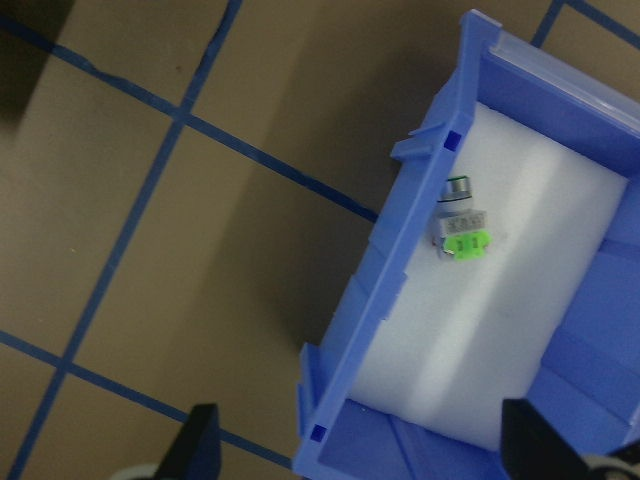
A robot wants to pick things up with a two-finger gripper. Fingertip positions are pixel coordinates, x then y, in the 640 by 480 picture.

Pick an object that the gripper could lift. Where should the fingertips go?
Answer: [[425, 242], [501, 229]]

